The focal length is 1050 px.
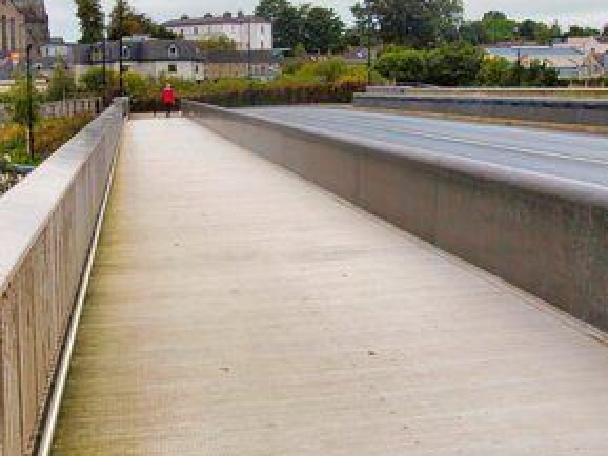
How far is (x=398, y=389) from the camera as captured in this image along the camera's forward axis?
541cm

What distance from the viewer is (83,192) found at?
8271 millimetres

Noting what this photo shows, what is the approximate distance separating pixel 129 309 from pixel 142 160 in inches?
626

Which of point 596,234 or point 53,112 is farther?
point 53,112

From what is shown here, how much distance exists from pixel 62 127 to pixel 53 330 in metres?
50.9

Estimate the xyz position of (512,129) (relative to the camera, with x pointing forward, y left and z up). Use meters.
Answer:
(30.64, -6.05, 2.89)

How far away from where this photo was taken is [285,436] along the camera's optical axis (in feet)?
15.6

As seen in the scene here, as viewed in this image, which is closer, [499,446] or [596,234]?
[499,446]

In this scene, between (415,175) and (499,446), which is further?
(415,175)

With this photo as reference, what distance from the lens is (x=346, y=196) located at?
525 inches

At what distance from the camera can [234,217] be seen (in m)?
12.3

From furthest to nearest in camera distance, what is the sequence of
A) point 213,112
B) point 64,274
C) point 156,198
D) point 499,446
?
point 213,112, point 156,198, point 64,274, point 499,446

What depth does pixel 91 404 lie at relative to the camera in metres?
5.25

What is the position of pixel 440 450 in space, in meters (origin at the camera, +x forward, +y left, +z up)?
(4.52, -0.57, -0.92)

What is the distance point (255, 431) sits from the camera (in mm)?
4813

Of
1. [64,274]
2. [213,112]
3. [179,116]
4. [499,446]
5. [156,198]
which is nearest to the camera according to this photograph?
[499,446]

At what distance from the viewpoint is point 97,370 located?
231 inches

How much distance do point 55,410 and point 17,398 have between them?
1.13 m

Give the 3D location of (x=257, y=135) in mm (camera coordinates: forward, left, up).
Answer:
(22671, 1004, 2008)

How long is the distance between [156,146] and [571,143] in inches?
446

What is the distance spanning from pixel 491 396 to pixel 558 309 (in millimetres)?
1864

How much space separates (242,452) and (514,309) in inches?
118

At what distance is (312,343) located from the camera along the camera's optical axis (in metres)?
6.38
